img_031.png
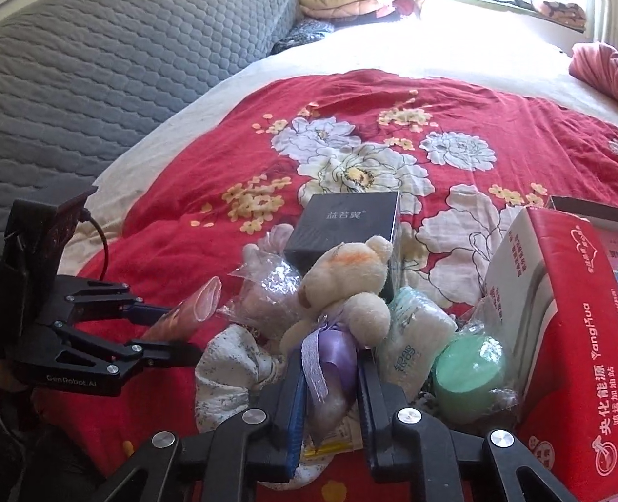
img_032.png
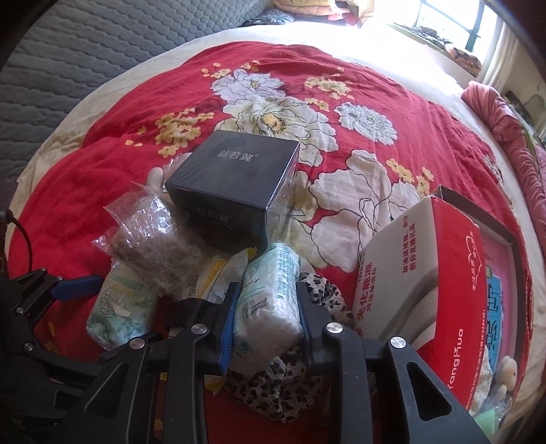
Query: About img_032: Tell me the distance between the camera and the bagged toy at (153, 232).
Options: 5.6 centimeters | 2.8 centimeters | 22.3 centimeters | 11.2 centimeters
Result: 11.2 centimeters
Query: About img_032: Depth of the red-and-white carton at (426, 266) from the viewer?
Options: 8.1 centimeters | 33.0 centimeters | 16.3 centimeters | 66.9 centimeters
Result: 8.1 centimeters
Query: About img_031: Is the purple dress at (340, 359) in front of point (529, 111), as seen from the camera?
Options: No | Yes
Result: Yes
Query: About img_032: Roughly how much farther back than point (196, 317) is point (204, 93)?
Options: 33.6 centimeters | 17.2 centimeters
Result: 17.2 centimeters
